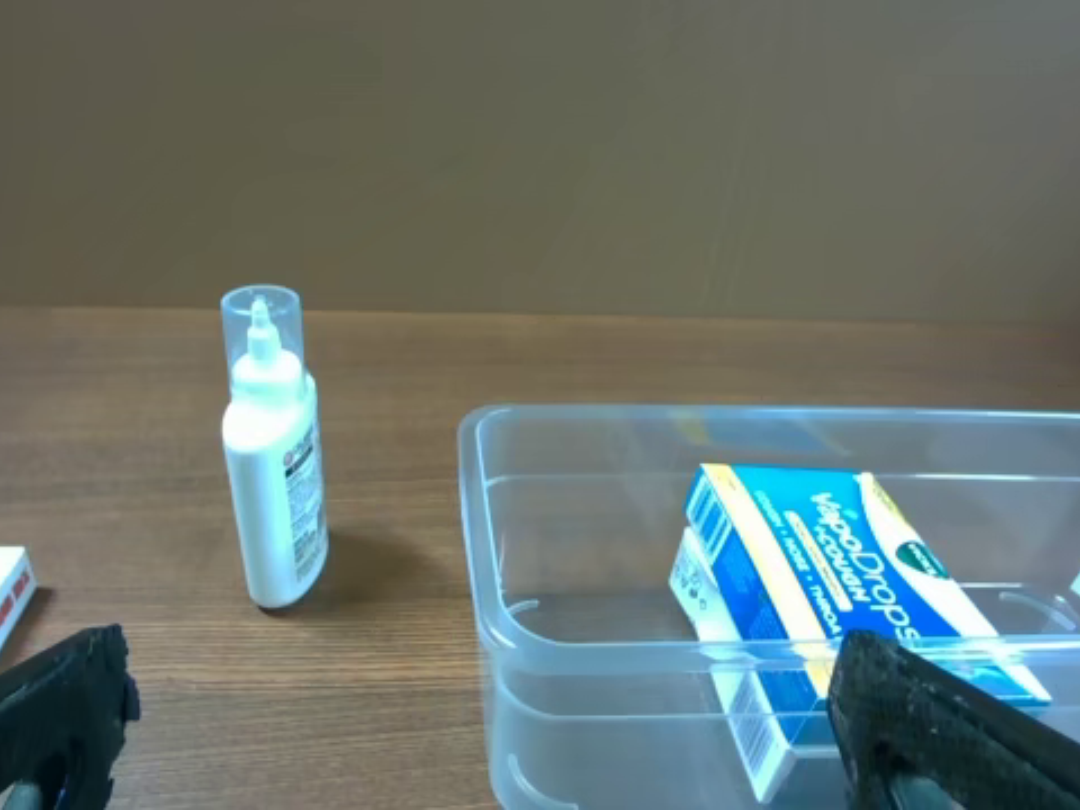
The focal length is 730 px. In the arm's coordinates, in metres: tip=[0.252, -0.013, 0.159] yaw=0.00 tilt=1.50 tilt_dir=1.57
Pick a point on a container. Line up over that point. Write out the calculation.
Container: at (1051, 498)
Going straight down, the gripper lands: below the image
Offset right in the image ≈ 0.270 m
Offset up in the image ≈ 0.205 m
Image right, in the arm's axes = (cos(yaw), sin(yaw)) = (cos(0.00), sin(0.00)) = (1.000, 0.000)
Image up, in the arm's axes = (-sin(yaw), cos(yaw)) = (0.000, 1.000)
Move = offset right * image right + offset up * image up = 0.270 * (1.000, 0.000) + 0.205 * (0.000, 1.000) = (0.270, 0.205) m
New position = tip + move = (0.252, -0.013) + (0.270, 0.205) = (0.522, 0.192) m
Length of the move = sqrt(0.270^2 + 0.205^2) = 0.339 m
Already lined up (within 0.02 m)? 0.339 >= 0.02, so no
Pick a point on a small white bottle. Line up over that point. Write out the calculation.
Small white bottle: at (271, 417)
Going straight down, the gripper lands: below the image
Offset right in the image ≈ -0.079 m
Offset up in the image ≈ 0.180 m
Image right, in the arm's axes = (cos(yaw), sin(yaw)) = (cos(0.00), sin(0.00)) = (1.000, 0.000)
Image up, in the arm's axes = (-sin(yaw), cos(yaw)) = (0.000, 1.000)
Move = offset right * image right + offset up * image up = -0.079 * (1.000, 0.000) + 0.180 * (0.000, 1.000) = (-0.079, 0.180) m
New position = tip + move = (0.252, -0.013) + (-0.079, 0.180) = (0.173, 0.167) m
Length of the move = sqrt((-0.079)^2 + 0.180^2) = 0.197 m
Already lined up (within 0.02 m)? 0.197 >= 0.02, so no
